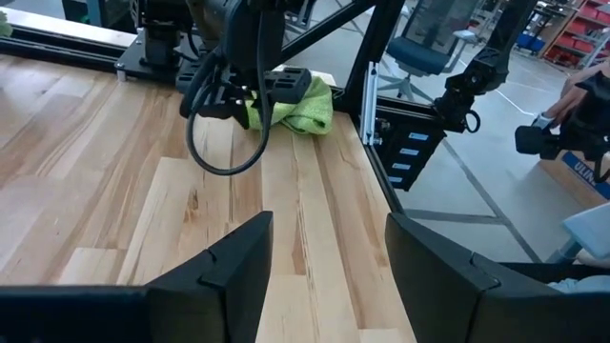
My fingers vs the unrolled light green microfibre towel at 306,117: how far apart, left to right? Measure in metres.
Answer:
Just about 0.013 m to the left.
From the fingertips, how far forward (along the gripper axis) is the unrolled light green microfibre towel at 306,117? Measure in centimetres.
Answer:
Something like 39.5 cm.
